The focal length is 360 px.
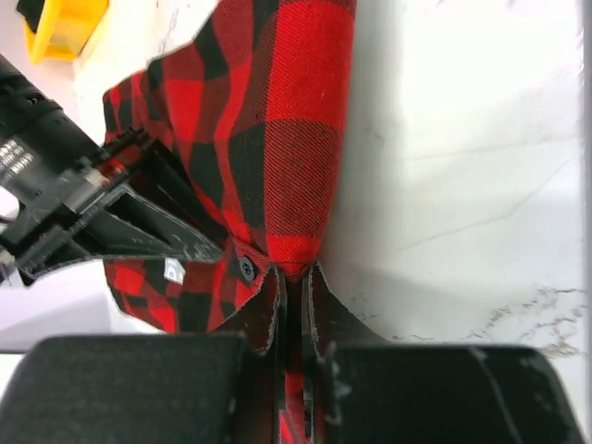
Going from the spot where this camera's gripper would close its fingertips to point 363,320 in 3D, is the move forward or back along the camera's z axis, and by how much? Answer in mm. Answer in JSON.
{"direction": "forward", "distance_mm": 42}

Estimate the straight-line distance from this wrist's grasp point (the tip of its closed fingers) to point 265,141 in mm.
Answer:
53

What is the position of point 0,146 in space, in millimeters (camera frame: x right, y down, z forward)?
(-169, -43, 201)

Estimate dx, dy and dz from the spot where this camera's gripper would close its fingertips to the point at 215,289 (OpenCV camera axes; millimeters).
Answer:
(-60, 29, 110)

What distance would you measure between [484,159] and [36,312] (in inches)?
27.64

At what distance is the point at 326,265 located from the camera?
20.7 centimetres

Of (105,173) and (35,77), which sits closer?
(105,173)

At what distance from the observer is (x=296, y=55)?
0.422 feet

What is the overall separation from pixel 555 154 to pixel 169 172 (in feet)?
0.721

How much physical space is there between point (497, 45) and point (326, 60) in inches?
2.39

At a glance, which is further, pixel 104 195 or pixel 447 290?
pixel 104 195

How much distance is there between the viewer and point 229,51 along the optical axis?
0.198m

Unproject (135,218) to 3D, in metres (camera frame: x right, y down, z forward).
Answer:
(-0.105, -0.003, 0.229)

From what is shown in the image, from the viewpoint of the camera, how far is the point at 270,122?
0.434 feet

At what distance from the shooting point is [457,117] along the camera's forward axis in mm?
141

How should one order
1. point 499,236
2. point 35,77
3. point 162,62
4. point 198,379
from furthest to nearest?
point 35,77 > point 162,62 > point 499,236 > point 198,379

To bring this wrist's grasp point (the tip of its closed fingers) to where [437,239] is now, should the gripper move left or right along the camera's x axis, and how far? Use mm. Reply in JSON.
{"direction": "right", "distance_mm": 60}

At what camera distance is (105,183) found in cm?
20.5

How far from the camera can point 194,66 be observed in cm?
22.9

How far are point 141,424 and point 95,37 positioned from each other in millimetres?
601

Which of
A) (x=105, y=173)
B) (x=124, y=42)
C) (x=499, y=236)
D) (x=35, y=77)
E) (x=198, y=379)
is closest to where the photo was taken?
(x=198, y=379)

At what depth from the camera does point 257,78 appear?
139mm

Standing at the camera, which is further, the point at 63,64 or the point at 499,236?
the point at 63,64

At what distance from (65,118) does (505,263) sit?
258 mm

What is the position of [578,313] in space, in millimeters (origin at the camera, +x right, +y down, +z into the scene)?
(93, 30, 120)

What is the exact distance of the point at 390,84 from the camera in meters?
0.161

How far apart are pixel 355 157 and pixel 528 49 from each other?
0.270 ft
